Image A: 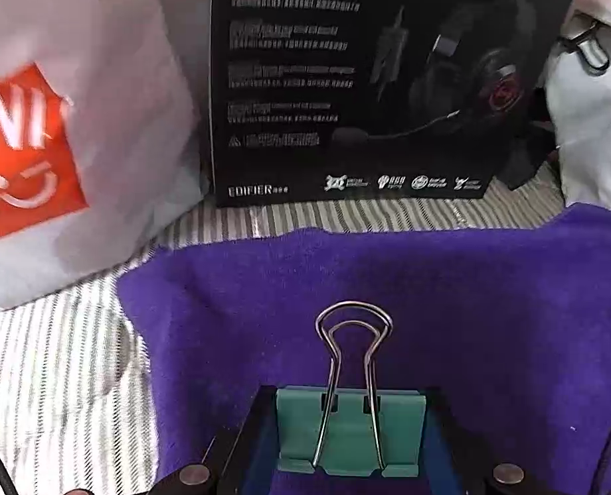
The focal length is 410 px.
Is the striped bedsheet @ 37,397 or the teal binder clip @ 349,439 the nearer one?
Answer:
The teal binder clip, by the look of it.
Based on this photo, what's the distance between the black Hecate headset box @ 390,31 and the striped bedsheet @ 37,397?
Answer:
Approximately 272 millimetres.
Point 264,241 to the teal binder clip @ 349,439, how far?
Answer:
Roughly 122 millimetres.
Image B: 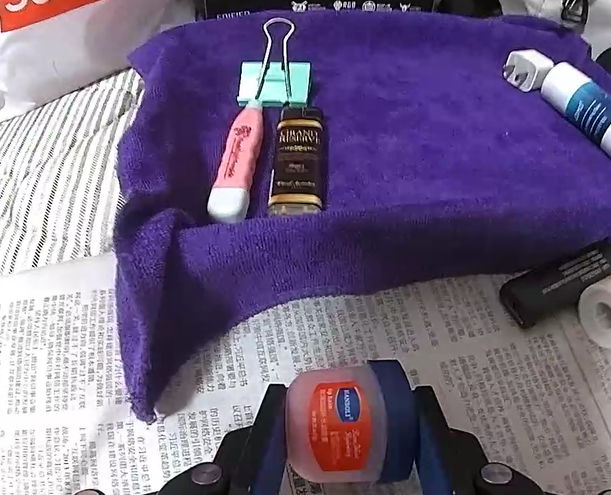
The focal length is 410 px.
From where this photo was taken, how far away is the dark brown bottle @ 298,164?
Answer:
I'd estimate 184 millimetres.
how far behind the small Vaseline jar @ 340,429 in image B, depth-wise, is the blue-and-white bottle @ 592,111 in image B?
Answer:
Close to 112 millimetres.
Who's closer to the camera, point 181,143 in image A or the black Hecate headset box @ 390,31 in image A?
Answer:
The black Hecate headset box @ 390,31 in image A is nearer.
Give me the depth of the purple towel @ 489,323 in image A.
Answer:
Roughly 219 millimetres.
